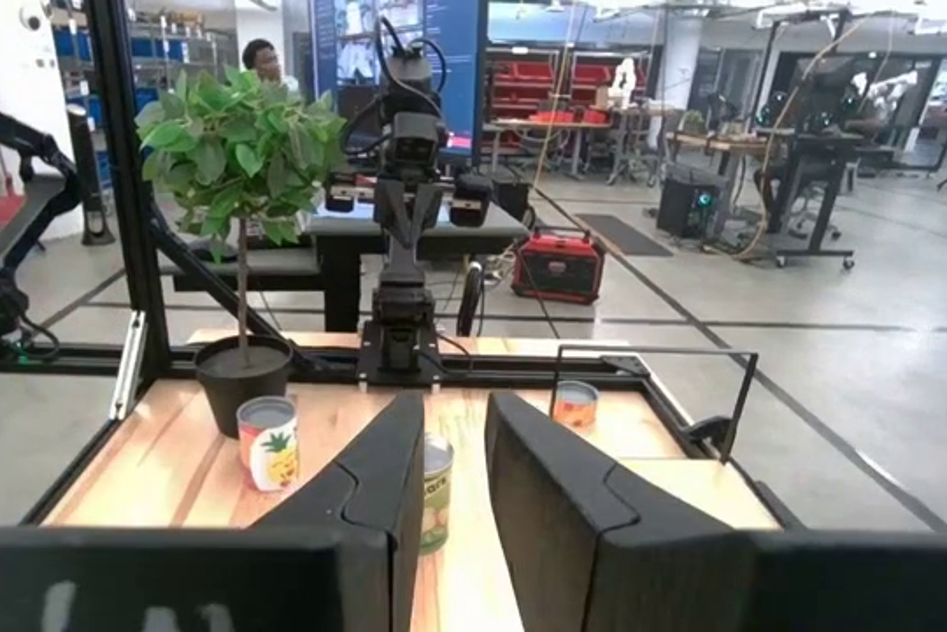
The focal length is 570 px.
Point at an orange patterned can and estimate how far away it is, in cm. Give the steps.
Location: (577, 395)
Opposite edges: (554, 400), (597, 407)
Apparent size = √((597 − 554)² + (407 − 400)²) = 44 px
True size ≈ 5.9 cm
Depth = focal length × true size / apparent size = 570 × 5.9 / 44 = 76.4 cm
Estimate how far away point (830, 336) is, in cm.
335.6
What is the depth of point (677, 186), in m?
4.894
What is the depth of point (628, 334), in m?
3.234
